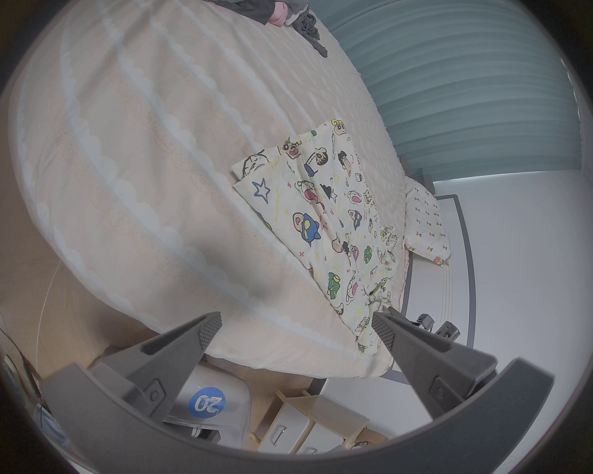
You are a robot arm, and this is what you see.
So how far away from us is the spot at x=277, y=253 in this picture? Roughly is fine. -> 20 cm
Please report the distance between the lens and the spot at x=311, y=179. Roughly is fine. -> 22 cm
Which of the two, the spot at x=363, y=311 or the spot at x=278, y=160, is further from the camera? -> the spot at x=363, y=311
quick q: the spot at x=230, y=124 under 9 cm from the cam? (Y/N) -> N
Now find how far the spot at x=230, y=124 is from the spot at x=178, y=192. Roughly is fine. -> 11 cm
Of the two, the spot at x=402, y=165 and the spot at x=178, y=192, which one is farther back? -> the spot at x=402, y=165
